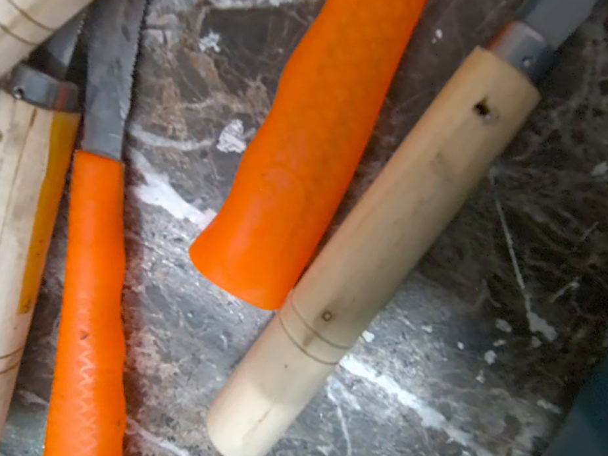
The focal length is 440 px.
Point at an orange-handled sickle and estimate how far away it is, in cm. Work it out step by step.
Position in the image: (256, 247)
Edges: (300, 44), (387, 89)
Apparent size = sqrt((387 - 300)**2 + (89 - 44)**2) = 98 px
Physical size ~ 2.5 cm
Distance = focal length * physical size / apparent size = 440 * 2.5 / 98 = 11.2 cm
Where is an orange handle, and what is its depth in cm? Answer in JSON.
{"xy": [89, 401], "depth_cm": 14.9}
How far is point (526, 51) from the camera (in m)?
0.10
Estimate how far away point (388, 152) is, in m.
0.13
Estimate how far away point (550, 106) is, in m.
0.12
